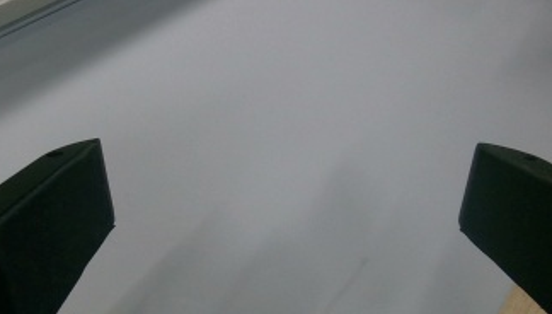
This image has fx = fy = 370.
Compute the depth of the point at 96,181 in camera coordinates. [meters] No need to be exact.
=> Close to 0.09 meters.
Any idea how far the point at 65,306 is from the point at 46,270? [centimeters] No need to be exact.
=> Approximately 6 centimeters.
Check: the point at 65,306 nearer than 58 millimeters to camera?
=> Nope.
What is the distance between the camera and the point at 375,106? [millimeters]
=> Estimated at 178 millimeters.
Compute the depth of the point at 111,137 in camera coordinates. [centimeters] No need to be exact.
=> I'd say 15 centimeters.
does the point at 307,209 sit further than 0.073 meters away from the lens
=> Yep.
